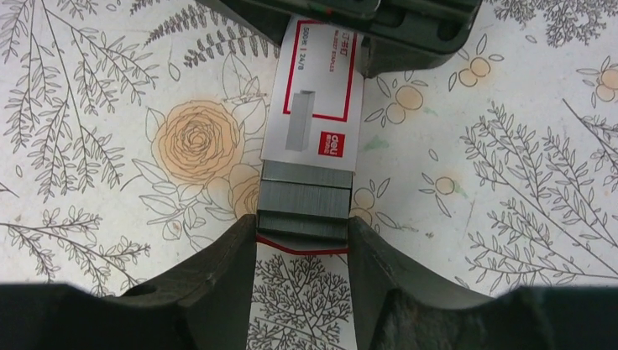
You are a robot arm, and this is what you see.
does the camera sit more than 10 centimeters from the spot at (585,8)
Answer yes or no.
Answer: yes
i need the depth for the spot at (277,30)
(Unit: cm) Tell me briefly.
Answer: The spot at (277,30) lies at roughly 15.4 centimeters from the camera.
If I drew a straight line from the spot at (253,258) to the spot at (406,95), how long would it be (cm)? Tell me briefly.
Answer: As the crow flies, the spot at (253,258) to the spot at (406,95) is 10.1 centimeters.
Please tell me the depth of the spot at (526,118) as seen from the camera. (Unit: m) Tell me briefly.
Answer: In this image, the depth of the spot at (526,118) is roughly 0.166 meters.
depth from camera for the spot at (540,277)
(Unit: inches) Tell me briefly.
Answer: The estimated depth of the spot at (540,277) from the camera is 6.2 inches.
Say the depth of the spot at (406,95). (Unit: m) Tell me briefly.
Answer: Looking through the camera, the spot at (406,95) is about 0.168 meters away.
